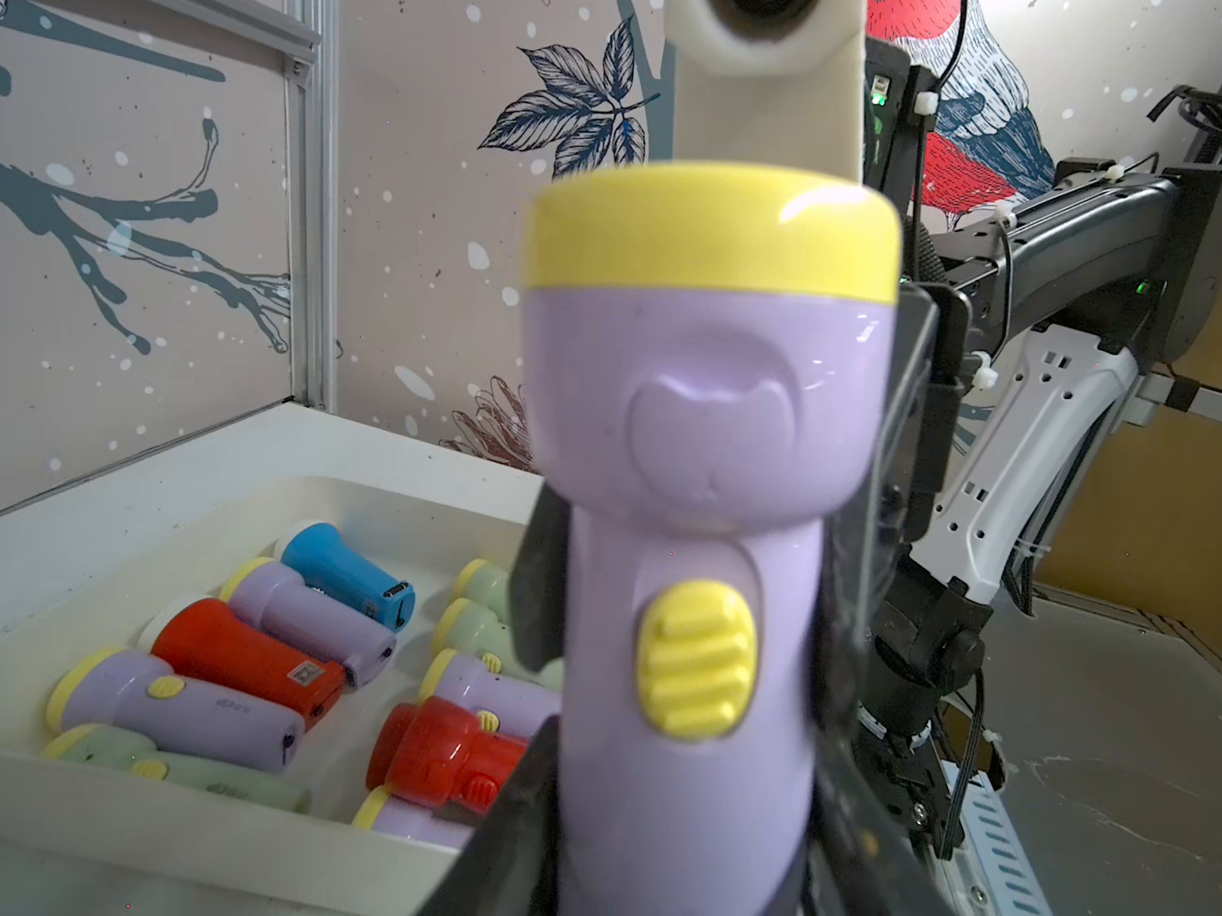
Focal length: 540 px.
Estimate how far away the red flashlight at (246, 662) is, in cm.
33.5
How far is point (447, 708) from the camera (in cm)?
30.3
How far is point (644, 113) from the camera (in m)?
0.620
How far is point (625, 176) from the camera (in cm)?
4.4
